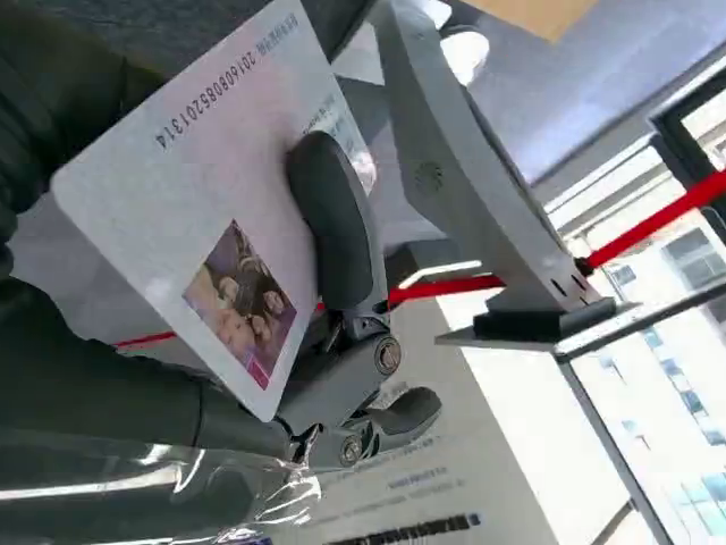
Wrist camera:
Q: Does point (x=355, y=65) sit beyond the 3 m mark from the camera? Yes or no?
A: no
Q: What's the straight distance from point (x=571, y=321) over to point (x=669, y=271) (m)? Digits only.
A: 2.79
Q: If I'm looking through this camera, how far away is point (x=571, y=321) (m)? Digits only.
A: 1.07
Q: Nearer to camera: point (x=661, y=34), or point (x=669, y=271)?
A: point (x=661, y=34)
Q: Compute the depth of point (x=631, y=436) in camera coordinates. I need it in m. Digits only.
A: 3.49
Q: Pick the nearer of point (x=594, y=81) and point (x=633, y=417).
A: point (x=594, y=81)
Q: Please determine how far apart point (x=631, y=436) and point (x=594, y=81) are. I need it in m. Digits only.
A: 2.49
